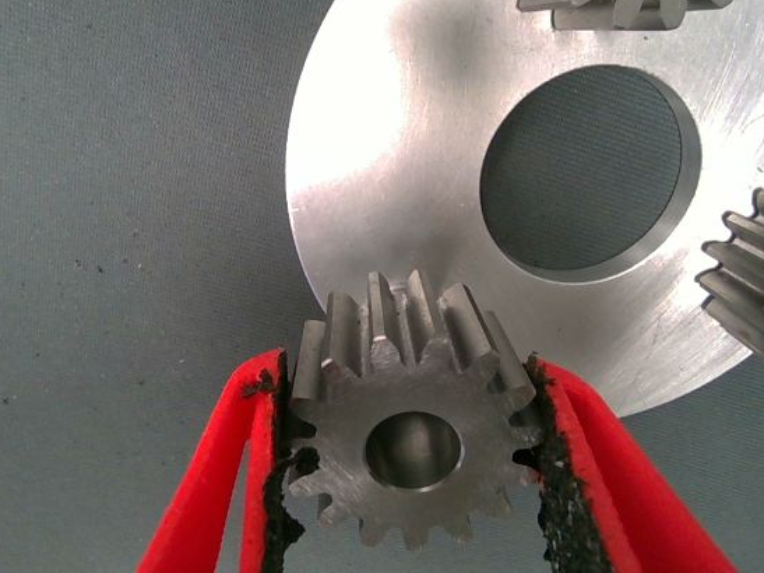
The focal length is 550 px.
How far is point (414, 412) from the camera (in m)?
0.090
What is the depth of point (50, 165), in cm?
12.8
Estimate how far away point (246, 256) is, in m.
0.137
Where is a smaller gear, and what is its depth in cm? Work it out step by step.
Location: (409, 442)
Endpoints: (294, 410), (531, 410)
Apparent size = 531 - 294 = 237 px
Physical size ≈ 3.6 cm
Distance from the camera = focal length × physical size / apparent size = 550 × 3.6 / 237 = 8.4 cm
